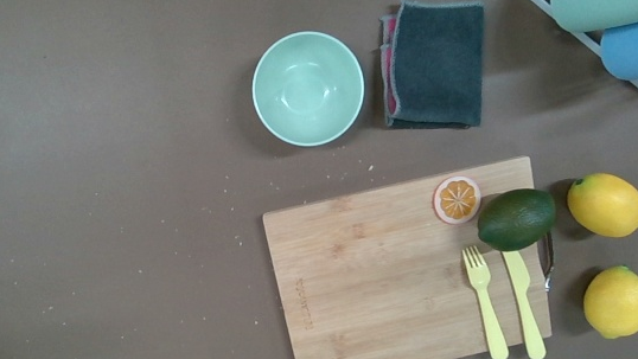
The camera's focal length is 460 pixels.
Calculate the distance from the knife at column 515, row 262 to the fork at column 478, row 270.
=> 5.0 cm
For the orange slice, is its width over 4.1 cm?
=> yep
